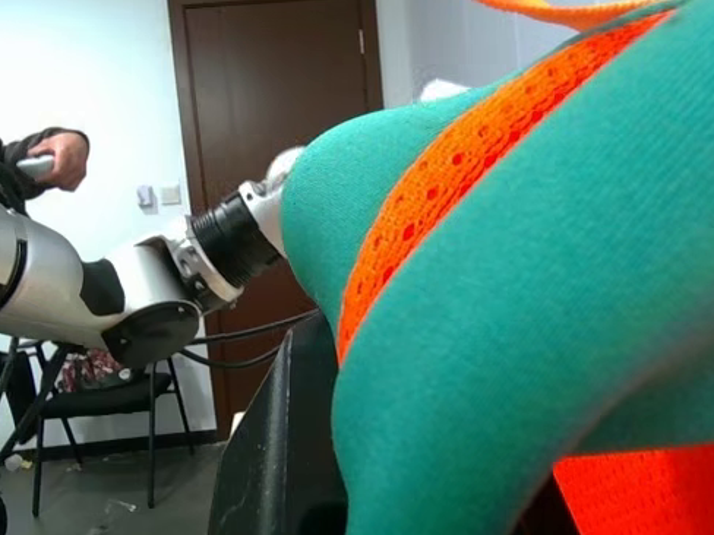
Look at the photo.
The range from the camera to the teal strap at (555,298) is 4.9 cm.
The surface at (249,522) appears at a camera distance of 5.8 cm.
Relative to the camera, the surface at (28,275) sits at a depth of 30.8 cm.
